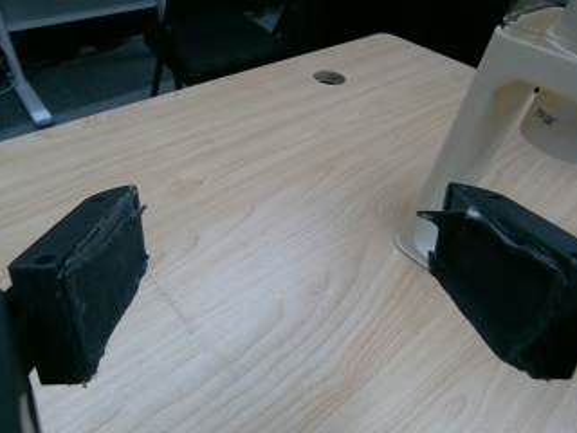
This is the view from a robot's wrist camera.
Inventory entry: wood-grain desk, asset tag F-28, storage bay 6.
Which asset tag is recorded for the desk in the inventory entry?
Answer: F-28
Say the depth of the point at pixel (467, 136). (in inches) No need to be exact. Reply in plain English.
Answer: About 11in.
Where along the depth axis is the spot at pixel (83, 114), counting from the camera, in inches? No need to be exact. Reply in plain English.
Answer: Estimated at 64in.
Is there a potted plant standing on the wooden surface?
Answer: No, there is not.
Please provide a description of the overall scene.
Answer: A light wood-grain tabletop fills most of the view, with a round hole near its far edge and a cream-coloured appliance or stand on the right. Two dark gripper fingers with worn pads extend into the foreground from either side. Behind the table, a dark chair and a pale metal leg are visible on a dark floor.
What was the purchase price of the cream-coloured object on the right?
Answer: The photo cannot show its price.
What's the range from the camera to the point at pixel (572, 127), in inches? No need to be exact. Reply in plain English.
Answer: Somewhere near 10in.
